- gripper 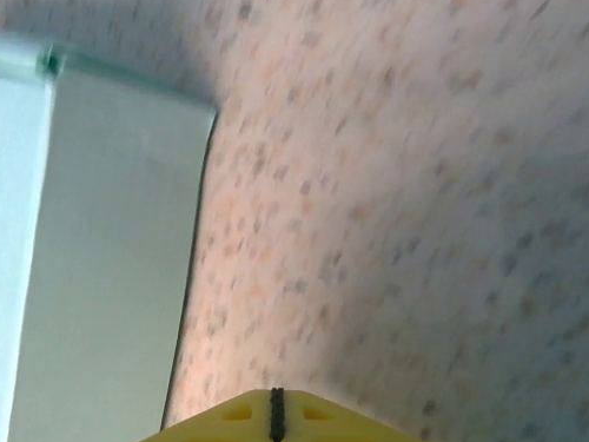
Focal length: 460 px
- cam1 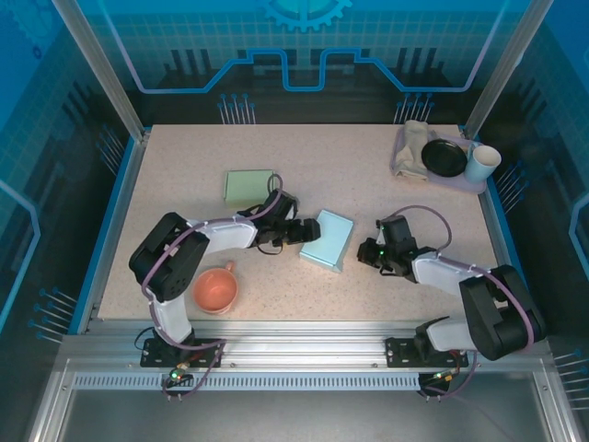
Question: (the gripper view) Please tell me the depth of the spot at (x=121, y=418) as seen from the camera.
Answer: 115 mm

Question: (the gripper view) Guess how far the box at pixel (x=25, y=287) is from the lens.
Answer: 90 mm

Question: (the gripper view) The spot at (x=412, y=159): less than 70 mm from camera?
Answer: no

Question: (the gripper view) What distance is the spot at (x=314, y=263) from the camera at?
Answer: 105 mm

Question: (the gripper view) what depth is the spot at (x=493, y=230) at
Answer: 87 mm

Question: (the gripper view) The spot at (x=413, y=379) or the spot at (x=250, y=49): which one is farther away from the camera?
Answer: the spot at (x=250, y=49)

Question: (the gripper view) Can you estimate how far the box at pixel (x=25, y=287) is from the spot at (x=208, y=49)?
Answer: 73 mm

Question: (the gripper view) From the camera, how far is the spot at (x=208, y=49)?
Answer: 120 mm

